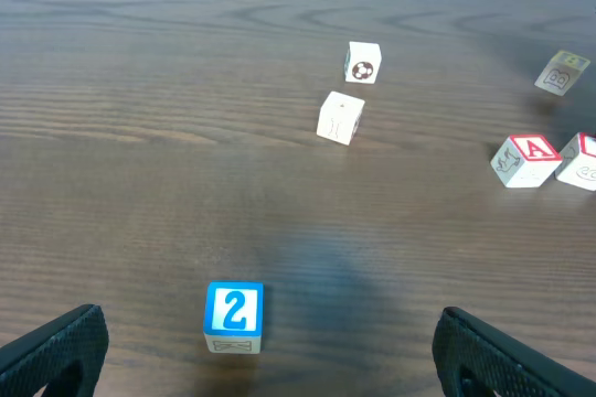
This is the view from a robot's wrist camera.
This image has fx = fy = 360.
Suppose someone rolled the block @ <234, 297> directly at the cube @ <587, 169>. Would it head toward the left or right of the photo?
Right.
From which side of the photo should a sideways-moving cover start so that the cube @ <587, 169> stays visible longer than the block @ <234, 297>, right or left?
Left.
